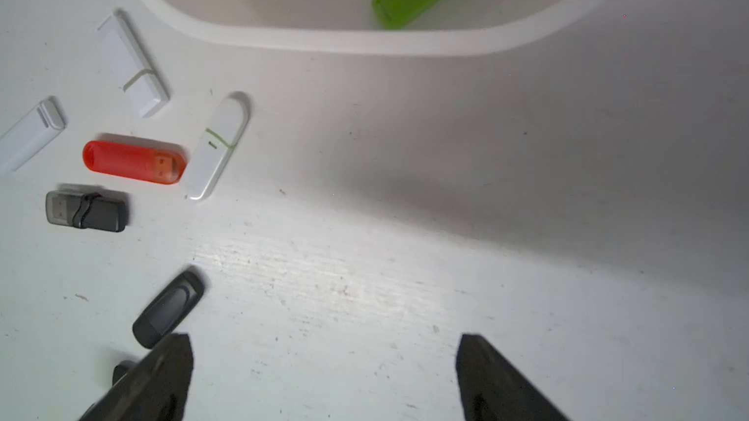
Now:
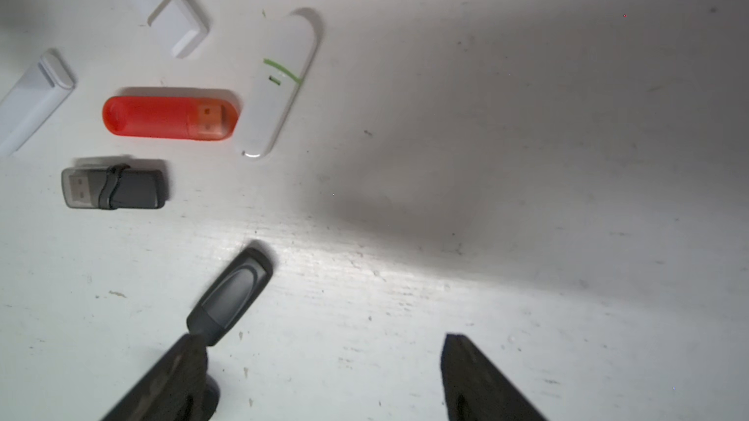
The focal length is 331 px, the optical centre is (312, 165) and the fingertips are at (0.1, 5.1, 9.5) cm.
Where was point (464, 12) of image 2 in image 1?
[355, 111]
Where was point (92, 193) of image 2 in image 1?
[68, 213]
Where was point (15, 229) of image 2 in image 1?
[5, 234]
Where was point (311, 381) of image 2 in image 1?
[228, 387]
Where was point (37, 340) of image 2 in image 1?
[12, 329]
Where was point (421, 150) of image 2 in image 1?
[320, 210]
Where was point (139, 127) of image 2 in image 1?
[109, 167]
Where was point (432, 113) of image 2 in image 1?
[329, 182]
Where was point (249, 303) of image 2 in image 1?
[182, 317]
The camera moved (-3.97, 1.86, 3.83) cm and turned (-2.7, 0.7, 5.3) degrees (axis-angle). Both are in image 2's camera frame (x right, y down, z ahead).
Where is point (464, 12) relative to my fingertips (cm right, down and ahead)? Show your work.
In image 1: (355, 111)
Lens distortion: small
With the camera's turn undone = (355, 111) rotated by (2.7, -0.7, -5.3) degrees = (345, 91)
Disparity in x = 345 - 464 = -119 px
Pixels from centre = 345 - 312 = 33 px
Depth = (focal length × move right - pixels from centre × move ahead) / disparity = (331 × (-3.97) - 33 × 3.83) / (-119) = (-1314.07 - 126.39) / (-119) = -1440.46 / (-119) = 12.1 cm
Right of the camera ≈ 5.6 cm
Down from the camera ≈ -5.2 cm
From the fingertips = (right, down, depth) - fingertips = (5.6, -5.2, 12.1) - (0.1, 5.1, 9.5) = (5.5, -10.3, 2.6) cm
Between the fingers? no
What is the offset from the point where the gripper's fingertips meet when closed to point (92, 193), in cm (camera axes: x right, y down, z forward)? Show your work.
In image 1: (68, 213)
Lens distortion: small
With the camera's turn undone = (68, 213) rotated by (2.7, -0.7, -5.3) degrees = (68, 220)
Disparity in y = 220 - 193 = 27 px
Pixels from centre = 220 - 165 = 55 px
Depth = (focal length × move down - pixels from centre × move ahead) / disparity = (331 × 1.86 - 55 × 3.83) / 27 = (615.66 - 210.65) / 27 = 405.01 / 27 = 15.0 cm
Right of the camera = (x - centre x) × depth / focal length = (92 - 312) × 15.0 / 331 = -10.0 cm
Down from the camera = (y - centre y) × depth / focal length = (193 - 165) × 15.0 / 331 = 1.3 cm
From the fingertips = (right, down, depth) - fingertips = (-10.0, 1.3, 15.0) - (0.1, 5.1, 9.5) = (-10.1, -3.8, 5.5) cm
Between the fingers? no
